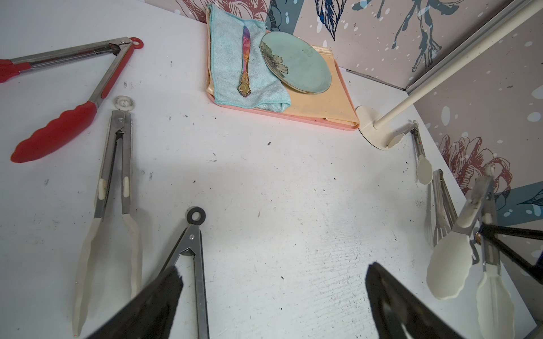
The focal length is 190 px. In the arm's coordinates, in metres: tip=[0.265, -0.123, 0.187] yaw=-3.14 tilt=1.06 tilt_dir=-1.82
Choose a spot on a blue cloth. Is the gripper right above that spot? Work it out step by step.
Blue cloth: pixel (268, 97)
Going straight down, the gripper lands at: (211, 281)
Error right in the picture ≈ 0.054 m
Error up in the picture ≈ 0.283 m
Picture right, in the arm's axes = (cos(yaw), sin(yaw)) = (cos(-3.14), sin(-3.14)) = (-1.000, -0.002)
Picture up, in the arm's axes = (-sin(yaw), cos(yaw)) = (0.002, -1.000)
Move = error right * picture right + error up * picture up = 0.054 * (-1.000, -0.002) + 0.283 * (0.002, -1.000) = (-0.053, -0.283) m
Goal = tip + move = (0.265, -0.123) + (-0.053, -0.283) = (0.212, -0.406) m
Length of the move = sqrt((-0.053)^2 + (-0.283)^2) = 0.288 m
Lined up (within 0.02 m)? 0.288 >= 0.02, so no
